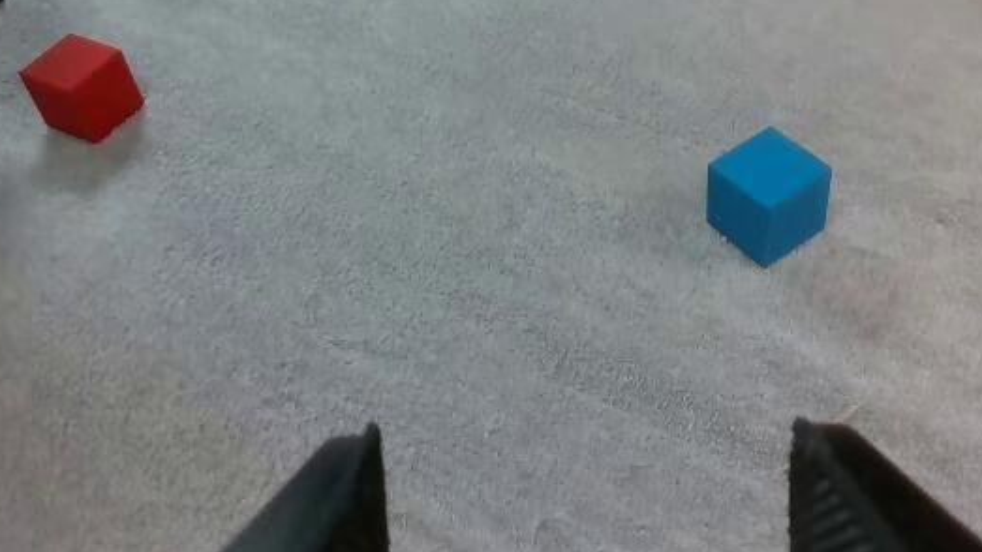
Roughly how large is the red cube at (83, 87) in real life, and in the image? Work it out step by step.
Actual size ≈ 5.6 cm
Opposite edges: (58, 43), (109, 133)
Apparent size = √((109 − 58)² + (133 − 43)²) = 103 px
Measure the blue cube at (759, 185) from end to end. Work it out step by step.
Actual size ≈ 5.8 cm
Opposite edges: (723, 155), (816, 233)
Apparent size = √((816 − 723)² + (233 − 155)²) = 121 px
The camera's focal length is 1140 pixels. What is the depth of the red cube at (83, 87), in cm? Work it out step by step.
Depth = focal length × actual size ÷ apparent size = 1140 × 5.6 ÷ 103 = 62.0 cm
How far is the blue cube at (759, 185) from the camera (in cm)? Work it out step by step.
Depth = focal length × actual size ÷ apparent size = 1140 × 5.8 ÷ 121 = 54.6 cm
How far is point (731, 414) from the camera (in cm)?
47.6
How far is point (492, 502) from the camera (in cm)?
45.4
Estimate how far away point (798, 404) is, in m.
0.477
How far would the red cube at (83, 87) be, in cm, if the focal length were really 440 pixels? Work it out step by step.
Depth = focal length × actual size ÷ apparent size = 440 × 5.6 ÷ 103 = 23.9 cm
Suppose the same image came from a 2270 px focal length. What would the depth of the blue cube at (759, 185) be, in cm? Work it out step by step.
Depth = focal length × actual size ÷ apparent size = 2270 × 5.8 ÷ 121 = 108.8 cm
